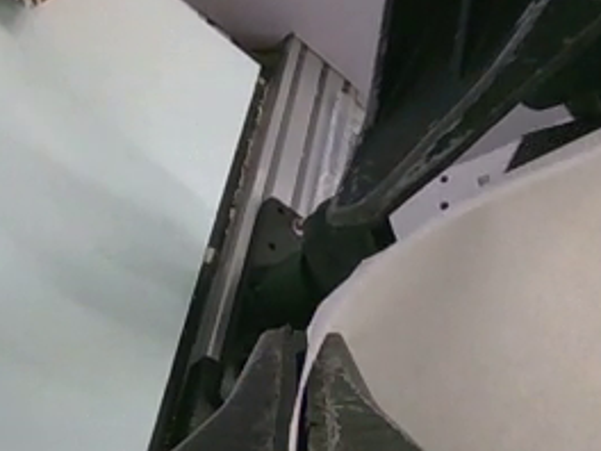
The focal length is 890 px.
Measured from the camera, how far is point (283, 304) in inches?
25.50

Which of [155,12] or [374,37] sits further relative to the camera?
[374,37]

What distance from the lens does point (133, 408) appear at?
22.66 inches

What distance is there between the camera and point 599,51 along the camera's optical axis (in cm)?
21.5

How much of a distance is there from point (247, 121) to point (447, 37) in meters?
0.606

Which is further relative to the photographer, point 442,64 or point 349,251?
point 349,251

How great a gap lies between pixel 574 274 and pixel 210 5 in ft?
2.510

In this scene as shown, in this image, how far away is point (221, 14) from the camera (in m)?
0.879

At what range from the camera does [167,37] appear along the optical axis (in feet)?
2.501

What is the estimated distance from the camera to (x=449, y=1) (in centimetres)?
20.5

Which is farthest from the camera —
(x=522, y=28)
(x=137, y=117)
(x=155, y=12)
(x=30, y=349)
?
(x=155, y=12)

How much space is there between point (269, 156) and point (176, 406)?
26.4cm

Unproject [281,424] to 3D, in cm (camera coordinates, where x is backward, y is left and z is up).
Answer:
(-10.3, 0.2, -2.3)

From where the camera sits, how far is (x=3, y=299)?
1.792ft

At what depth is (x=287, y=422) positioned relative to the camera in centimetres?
10.3

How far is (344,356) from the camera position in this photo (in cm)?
13.0

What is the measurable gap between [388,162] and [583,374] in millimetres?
57

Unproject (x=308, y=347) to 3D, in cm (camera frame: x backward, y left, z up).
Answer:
(-13.7, -0.1, -1.9)

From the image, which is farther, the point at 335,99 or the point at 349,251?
the point at 335,99

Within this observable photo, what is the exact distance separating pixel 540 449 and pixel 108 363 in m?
0.460

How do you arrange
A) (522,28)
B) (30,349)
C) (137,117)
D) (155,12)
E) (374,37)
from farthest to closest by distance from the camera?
1. (374,37)
2. (155,12)
3. (137,117)
4. (30,349)
5. (522,28)

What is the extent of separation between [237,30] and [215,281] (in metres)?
0.321

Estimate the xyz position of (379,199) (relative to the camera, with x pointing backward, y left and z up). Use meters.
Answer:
(-0.179, -0.016, 0.005)
